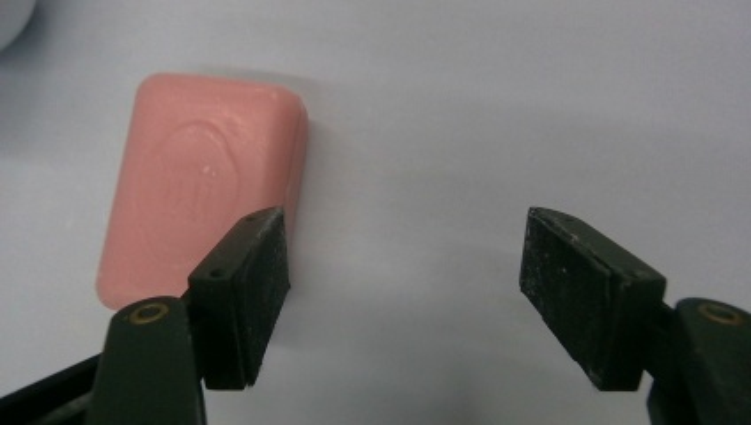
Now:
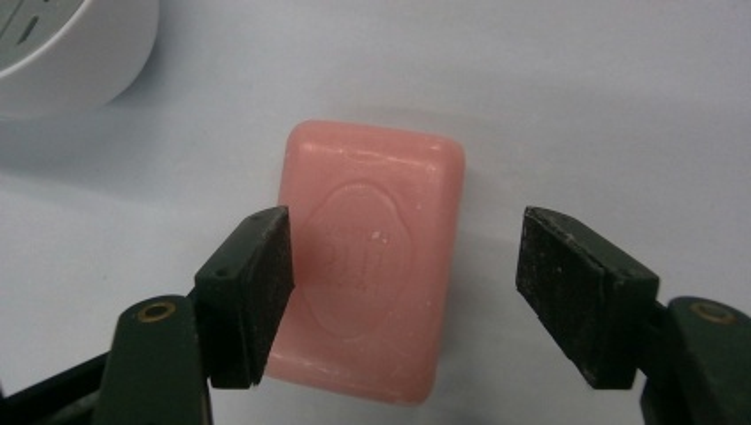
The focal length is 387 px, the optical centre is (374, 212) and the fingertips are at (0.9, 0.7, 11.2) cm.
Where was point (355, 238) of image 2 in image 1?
[188, 173]
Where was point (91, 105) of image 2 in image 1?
out of view
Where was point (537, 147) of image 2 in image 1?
[383, 107]
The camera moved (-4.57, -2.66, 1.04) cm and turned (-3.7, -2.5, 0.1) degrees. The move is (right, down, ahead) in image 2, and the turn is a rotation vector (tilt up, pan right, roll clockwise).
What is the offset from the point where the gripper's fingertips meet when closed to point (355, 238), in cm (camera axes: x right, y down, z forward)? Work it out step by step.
Same point in image 1: (188, 173)
Lens distortion: small
Corrected for the turn = (188, 173) rotated by (3.7, 2.5, -0.1) degrees = (207, 149)
Shift in x = 207 - 355 = -148 px
Pixels from centre = 207 - 374 = -167 px
Depth = (focal length * move right - pixels from centre * move ahead) / shift = (387 * (-4.57) - (-167) * 1.04) / (-148) = (-1768.59 - (-173.68)) / (-148) = -1594.91 / (-148) = 10.8 cm
Right of the camera = (x - centre x) * depth / focal length = (355 - 374) * 10.8 / 387 = -0.5 cm
Down from the camera = (y - centre y) * depth / focal length = (238 - 212) * 10.8 / 387 = 0.7 cm
From the fingertips = (right, down, depth) - fingertips = (-0.5, 0.7, 10.8) - (0.9, 0.7, 11.2) = (-1.4, 0.0, -0.4) cm
Between the fingers? yes
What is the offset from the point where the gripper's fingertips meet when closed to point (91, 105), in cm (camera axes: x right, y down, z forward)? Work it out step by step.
Same point in image 1: out of view, so can't triangulate
Depth by eye ≈ 12.6 cm
Right of the camera ≈ -9.4 cm
Down from the camera ≈ -3.5 cm
From the fingertips = (right, down, depth) - fingertips = (-9.4, -3.5, 12.6) - (0.9, 0.7, 11.2) = (-10.3, -4.2, 1.4) cm
Between the fingers? no
